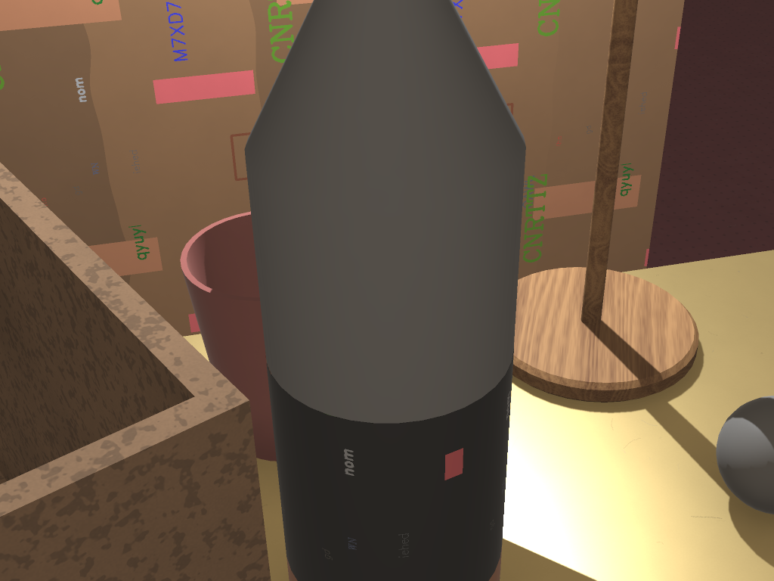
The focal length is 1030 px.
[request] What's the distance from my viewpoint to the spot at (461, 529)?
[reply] roughly 36.5 centimetres
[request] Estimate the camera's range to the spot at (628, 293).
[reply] roughly 64.2 centimetres
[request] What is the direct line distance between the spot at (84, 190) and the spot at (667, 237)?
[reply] roughly 137.1 centimetres
